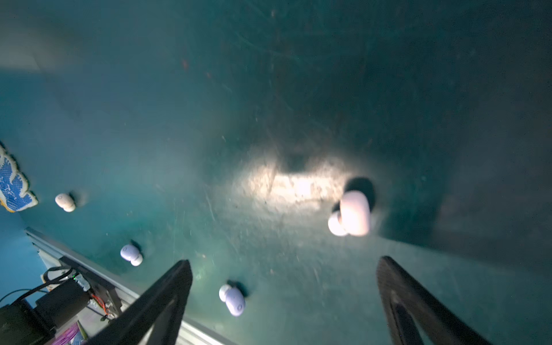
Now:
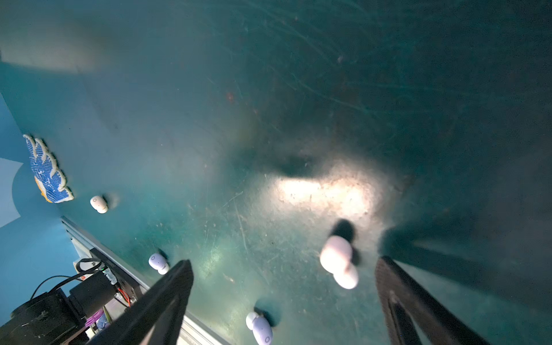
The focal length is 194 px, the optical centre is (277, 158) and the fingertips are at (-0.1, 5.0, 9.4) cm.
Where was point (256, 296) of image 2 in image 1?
[227, 267]
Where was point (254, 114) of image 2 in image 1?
[207, 78]
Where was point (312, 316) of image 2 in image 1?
[278, 275]
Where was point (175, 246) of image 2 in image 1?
[147, 233]
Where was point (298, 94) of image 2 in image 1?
[243, 52]
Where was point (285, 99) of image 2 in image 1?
[232, 58]
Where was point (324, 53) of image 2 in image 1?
[260, 9]
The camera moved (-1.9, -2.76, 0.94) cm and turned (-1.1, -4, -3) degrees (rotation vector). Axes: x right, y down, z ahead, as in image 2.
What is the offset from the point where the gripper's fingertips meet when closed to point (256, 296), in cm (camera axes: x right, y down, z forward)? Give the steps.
In image 1: (227, 267)
Lens distortion: small
Without the rotation = (227, 267) rotated by (1.1, 4, 3) degrees = (236, 258)
Shift in y = 258 − 296 = -38 px
Pixels from centre = 258 − 158 = 100 px
Depth = (focal length × move down − pixels from centre × move ahead) ÷ shift = (194 × (-2.76) − 100 × 0.94) ÷ (-38) = (-535.44 − 94) ÷ (-38) = -629.44 ÷ (-38) = 16.6 cm
Right of the camera ≈ -1.8 cm
Down from the camera ≈ 11.1 cm
Offset = (right, down, depth) − fingertips = (-1.8, 11.1, 16.6) − (-0.1, 5.0, 9.4) = (-1.7, 6.1, 7.2) cm
Is that point where the fingertips would close? no
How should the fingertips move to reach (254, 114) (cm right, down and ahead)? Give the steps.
In image 1: (207, 78)
Lens distortion: small
Without the rotation = (207, 78) rotated by (1.1, 4, 3) degrees = (226, 72)
Shift in y = 72 − 114 = -42 px
Pixels from centre = 72 − 158 = -86 px
Depth = (focal length × move down − pixels from centre × move ahead) ÷ shift = (194 × (-2.76) − (-86) × 0.94) ÷ (-42) = (-535.44 − (-80.84)) ÷ (-42) = -454.6 ÷ (-42) = 10.8 cm
Right of the camera ≈ -1.3 cm
Down from the camera ≈ -2.3 cm
Offset = (right, down, depth) − fingertips = (-1.3, -2.3, 10.8) − (-0.1, 5.0, 9.4) = (-1.2, -7.3, 1.4) cm
Is that point where the fingertips would close? no
